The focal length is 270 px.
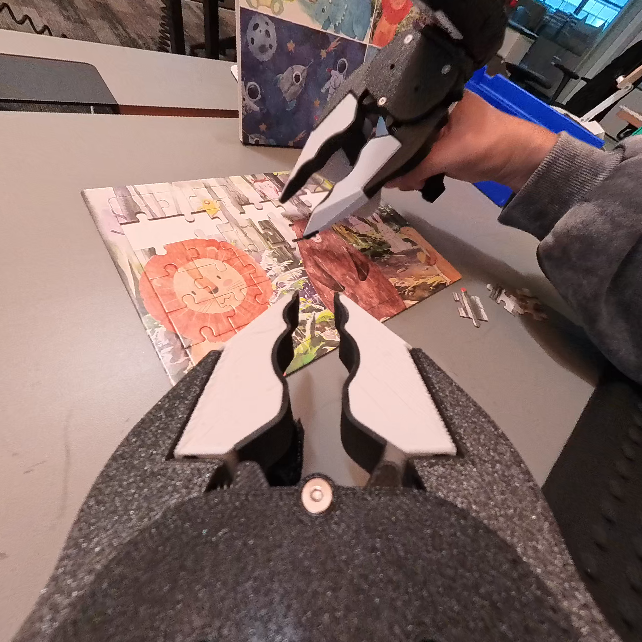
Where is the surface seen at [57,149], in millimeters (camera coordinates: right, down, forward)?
(-230, -150, 235)

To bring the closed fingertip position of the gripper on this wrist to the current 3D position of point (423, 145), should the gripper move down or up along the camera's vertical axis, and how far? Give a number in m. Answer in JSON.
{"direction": "up", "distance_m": 0.110}

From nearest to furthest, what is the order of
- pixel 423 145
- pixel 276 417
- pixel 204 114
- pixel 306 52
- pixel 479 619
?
pixel 479 619
pixel 276 417
pixel 423 145
pixel 306 52
pixel 204 114

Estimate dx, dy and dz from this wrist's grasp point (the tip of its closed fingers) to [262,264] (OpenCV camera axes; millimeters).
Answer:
(-50, -34, 80)

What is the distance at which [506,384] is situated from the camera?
239mm

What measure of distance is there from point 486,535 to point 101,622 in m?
0.060

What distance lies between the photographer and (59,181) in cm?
21.8

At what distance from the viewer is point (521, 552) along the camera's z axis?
4.8 centimetres

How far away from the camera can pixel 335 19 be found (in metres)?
0.286

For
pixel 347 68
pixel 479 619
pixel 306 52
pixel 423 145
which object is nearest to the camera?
pixel 479 619

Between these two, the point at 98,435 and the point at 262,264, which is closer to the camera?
the point at 98,435

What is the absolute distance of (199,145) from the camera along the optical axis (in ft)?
0.976

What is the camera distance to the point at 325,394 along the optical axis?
0.612 feet

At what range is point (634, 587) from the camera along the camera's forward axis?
15.5cm

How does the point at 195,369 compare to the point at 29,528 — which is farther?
the point at 29,528

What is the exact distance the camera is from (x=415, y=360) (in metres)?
0.090

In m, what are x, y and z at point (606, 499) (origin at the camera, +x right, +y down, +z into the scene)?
(0.193, 0.121, 0.182)

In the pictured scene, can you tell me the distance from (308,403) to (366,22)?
0.410 m

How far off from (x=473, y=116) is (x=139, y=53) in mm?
456

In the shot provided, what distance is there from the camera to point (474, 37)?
0.170 metres

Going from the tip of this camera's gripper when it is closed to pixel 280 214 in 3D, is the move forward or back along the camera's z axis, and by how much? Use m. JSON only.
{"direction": "forward", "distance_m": 0.121}

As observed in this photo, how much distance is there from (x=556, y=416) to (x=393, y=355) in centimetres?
24.3

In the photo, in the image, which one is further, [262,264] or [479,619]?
[262,264]

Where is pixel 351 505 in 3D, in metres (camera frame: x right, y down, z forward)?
(0.006, 0.034, 0.050)

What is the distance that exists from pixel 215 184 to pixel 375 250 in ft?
0.578

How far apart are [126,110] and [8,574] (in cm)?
40.3

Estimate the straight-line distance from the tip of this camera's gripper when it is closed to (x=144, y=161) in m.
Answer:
0.244
